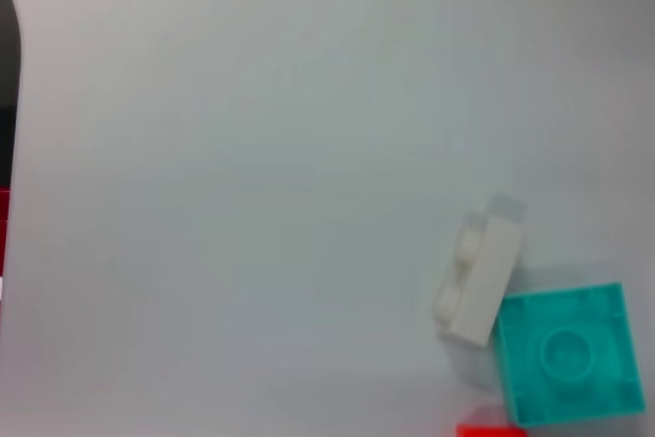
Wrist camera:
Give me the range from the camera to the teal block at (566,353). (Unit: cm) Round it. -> 18 cm.
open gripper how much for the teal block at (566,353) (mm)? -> 33 mm.
